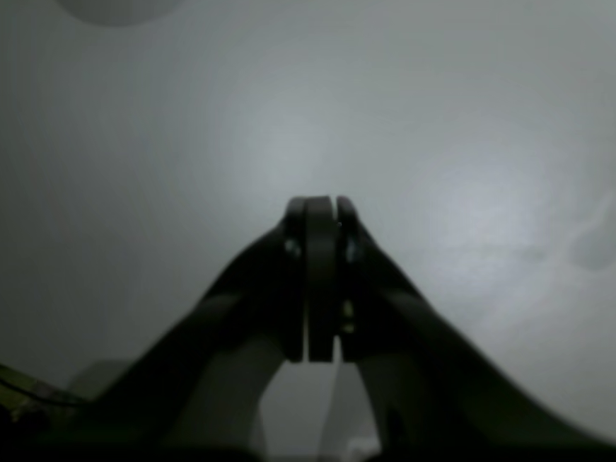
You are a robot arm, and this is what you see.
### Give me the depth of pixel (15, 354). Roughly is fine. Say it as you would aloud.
nine inches

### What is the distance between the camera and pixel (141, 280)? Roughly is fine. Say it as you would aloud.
nine inches

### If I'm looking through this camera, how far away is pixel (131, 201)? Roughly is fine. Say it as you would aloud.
nine inches

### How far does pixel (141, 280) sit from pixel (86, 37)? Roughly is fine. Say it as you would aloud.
seven inches

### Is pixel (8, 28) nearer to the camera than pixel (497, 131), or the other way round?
pixel (497, 131)

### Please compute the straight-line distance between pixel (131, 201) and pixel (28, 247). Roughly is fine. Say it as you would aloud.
three inches

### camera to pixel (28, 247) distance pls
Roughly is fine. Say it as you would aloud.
nine inches

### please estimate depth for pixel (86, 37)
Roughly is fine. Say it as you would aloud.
ten inches

